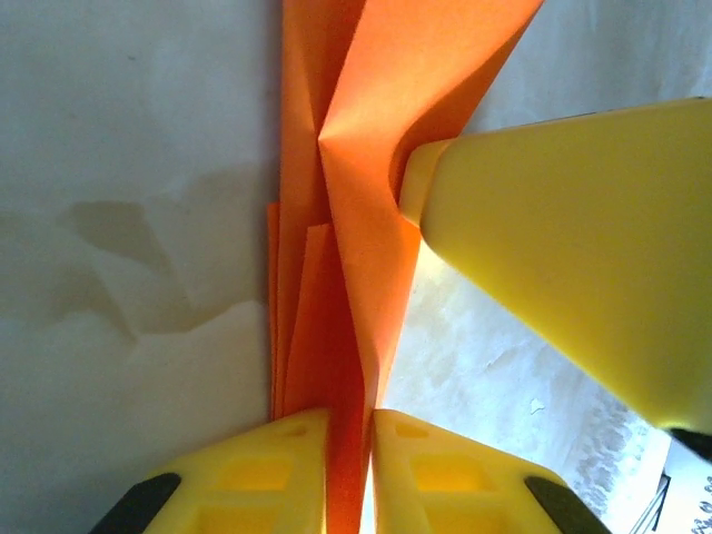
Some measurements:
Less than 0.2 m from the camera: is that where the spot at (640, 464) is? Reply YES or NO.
NO.

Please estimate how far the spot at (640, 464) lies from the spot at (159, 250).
0.484 m.

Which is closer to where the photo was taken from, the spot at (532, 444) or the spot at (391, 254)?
The spot at (391, 254).

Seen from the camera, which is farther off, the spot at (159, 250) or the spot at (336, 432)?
The spot at (336, 432).

